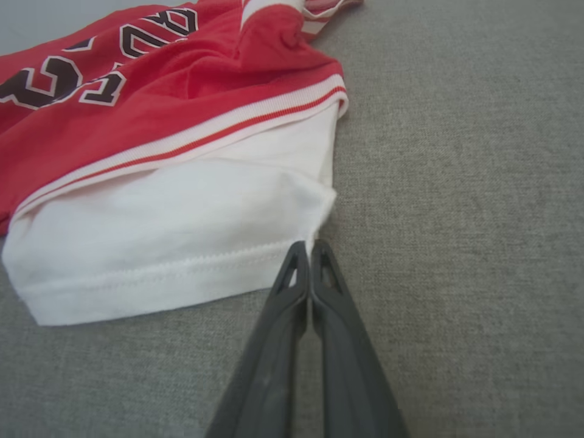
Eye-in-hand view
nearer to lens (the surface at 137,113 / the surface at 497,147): the surface at 497,147
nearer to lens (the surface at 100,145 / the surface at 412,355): the surface at 412,355
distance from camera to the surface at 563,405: 0.073 metres
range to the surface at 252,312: 0.108 metres
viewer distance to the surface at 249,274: 0.110 metres
